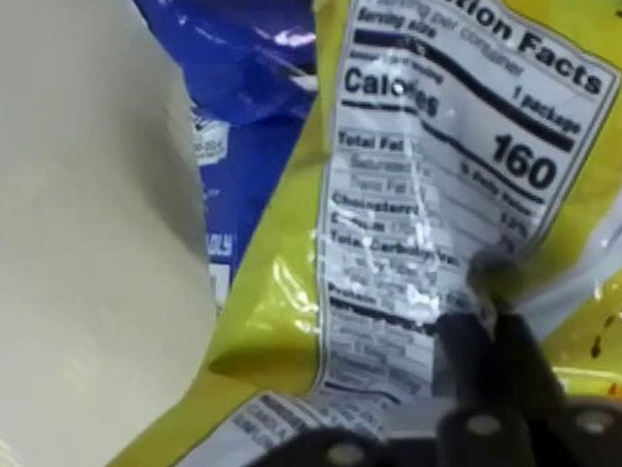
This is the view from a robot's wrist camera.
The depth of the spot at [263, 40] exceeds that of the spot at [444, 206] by 36 millimeters.
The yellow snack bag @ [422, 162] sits 167 millimeters from the camera.
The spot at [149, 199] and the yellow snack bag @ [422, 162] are 155 millimeters apart.
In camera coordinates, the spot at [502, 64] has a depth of 162 millimeters.
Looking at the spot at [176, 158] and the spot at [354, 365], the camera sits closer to the spot at [354, 365].
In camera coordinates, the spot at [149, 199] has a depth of 306 millimeters.
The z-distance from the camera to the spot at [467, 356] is 150 millimeters.
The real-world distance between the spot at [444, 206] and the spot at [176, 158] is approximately 146 millimeters.
